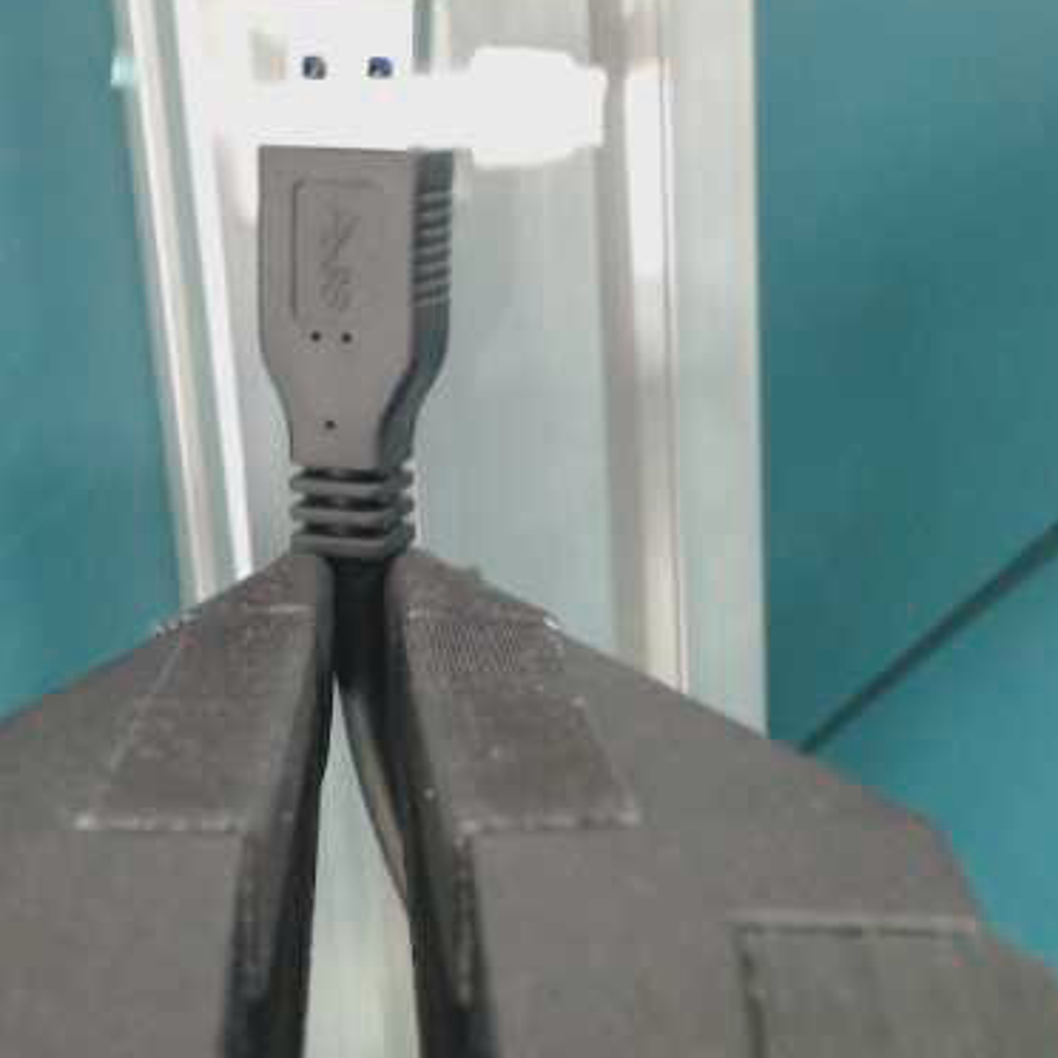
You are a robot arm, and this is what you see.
A ruler laid along the plug would read about three centimetres.
